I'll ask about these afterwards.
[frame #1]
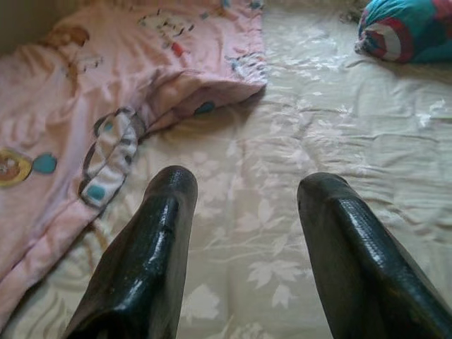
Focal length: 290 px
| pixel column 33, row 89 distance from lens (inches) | 25 |
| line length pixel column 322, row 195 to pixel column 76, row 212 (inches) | 17 |
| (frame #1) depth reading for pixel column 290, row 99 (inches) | 28 |
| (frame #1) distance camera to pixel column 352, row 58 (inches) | 34 |
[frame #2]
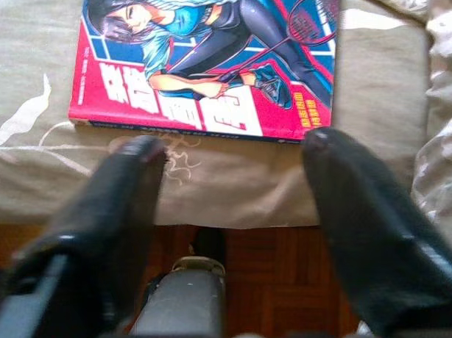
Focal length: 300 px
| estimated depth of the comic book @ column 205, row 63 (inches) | 9 |
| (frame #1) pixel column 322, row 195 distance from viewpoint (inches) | 3 |
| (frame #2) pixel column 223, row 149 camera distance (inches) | 10 |
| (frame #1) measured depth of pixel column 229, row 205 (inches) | 19 |
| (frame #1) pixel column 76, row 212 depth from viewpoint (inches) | 16 |
